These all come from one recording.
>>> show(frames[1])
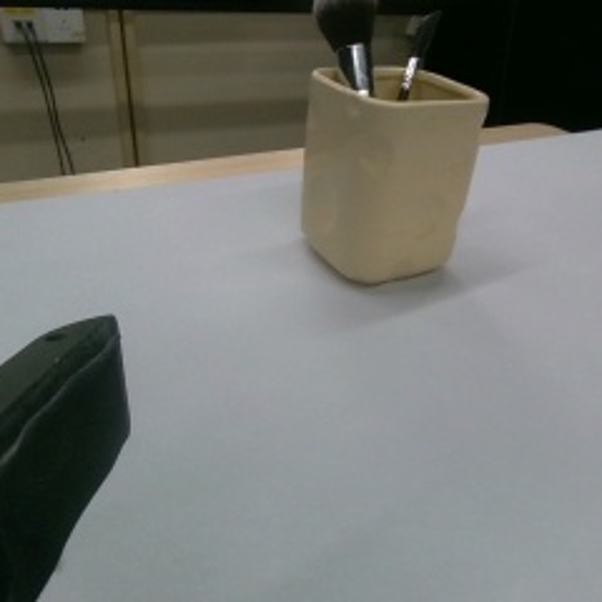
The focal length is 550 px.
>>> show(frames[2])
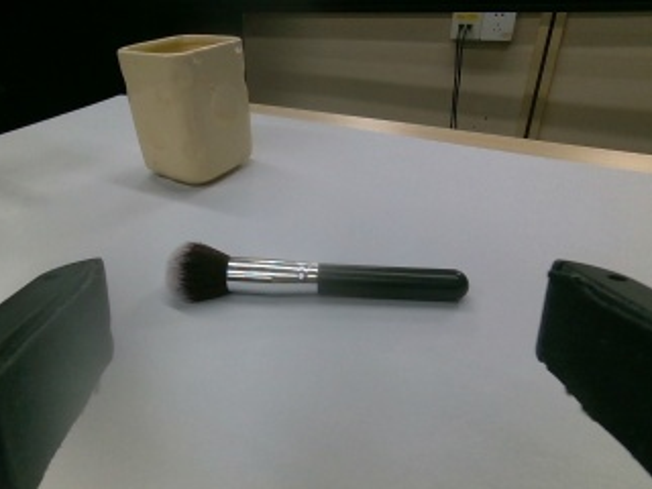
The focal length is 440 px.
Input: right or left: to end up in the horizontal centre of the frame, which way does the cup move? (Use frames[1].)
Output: left
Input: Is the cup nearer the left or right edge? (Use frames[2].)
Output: left
